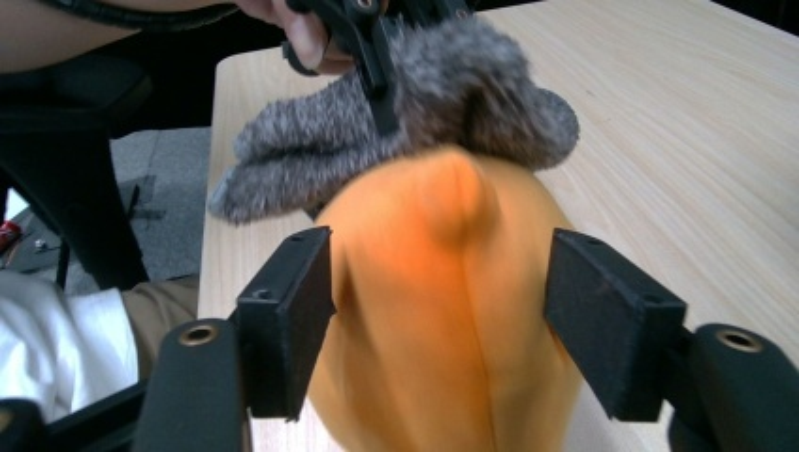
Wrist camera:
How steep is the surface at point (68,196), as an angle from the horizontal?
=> 84 deg
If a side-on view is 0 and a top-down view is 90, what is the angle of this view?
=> 47 deg
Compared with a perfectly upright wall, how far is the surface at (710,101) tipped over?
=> 90 deg
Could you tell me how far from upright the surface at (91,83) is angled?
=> 75 deg
